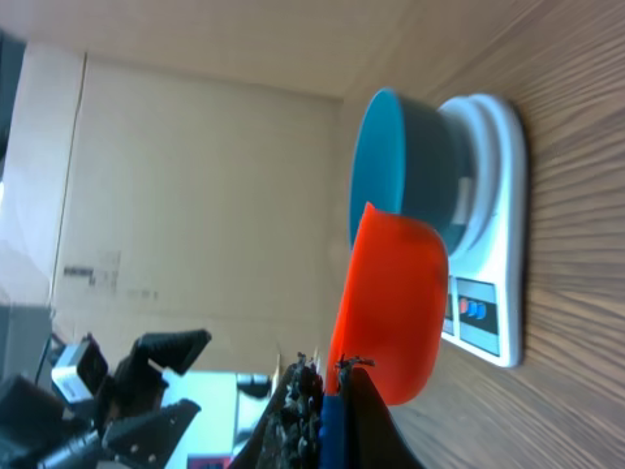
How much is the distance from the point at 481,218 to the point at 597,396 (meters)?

Approx. 0.140 m.

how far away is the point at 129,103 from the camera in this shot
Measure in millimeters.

Approx. 1086 mm.

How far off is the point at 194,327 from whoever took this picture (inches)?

Approx. 46.2 in.

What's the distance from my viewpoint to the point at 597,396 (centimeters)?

Approx. 23.5 cm.

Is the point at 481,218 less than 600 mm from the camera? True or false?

True.

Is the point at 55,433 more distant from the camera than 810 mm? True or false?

False.

